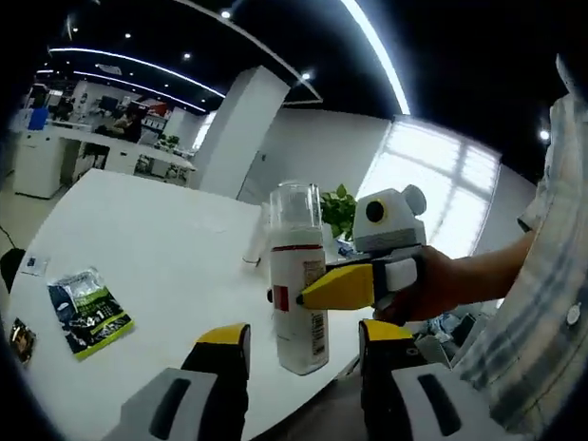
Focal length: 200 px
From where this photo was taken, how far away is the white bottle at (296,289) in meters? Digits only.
0.105
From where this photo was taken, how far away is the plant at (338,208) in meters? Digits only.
1.139
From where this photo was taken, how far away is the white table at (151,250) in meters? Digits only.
0.371
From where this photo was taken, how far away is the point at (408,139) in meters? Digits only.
2.297
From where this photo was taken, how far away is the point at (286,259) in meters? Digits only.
0.109
